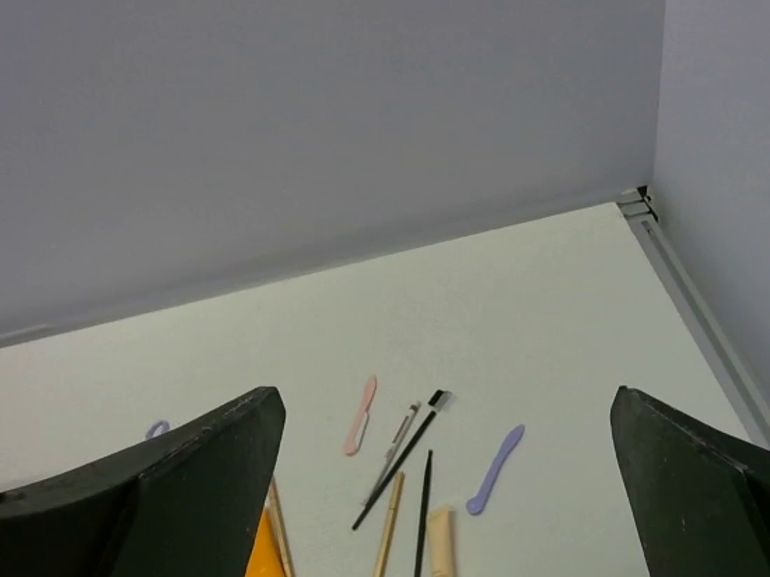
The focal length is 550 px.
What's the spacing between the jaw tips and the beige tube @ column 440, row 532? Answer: Close to 389 millimetres.
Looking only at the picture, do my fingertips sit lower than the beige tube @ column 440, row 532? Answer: No.
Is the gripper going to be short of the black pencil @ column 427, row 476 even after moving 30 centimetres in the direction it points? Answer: No.
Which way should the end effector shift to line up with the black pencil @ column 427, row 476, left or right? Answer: Pretty sure it's left.
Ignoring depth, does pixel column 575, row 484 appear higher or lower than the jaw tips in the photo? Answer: Pixel column 575, row 484 is lower in the photo.
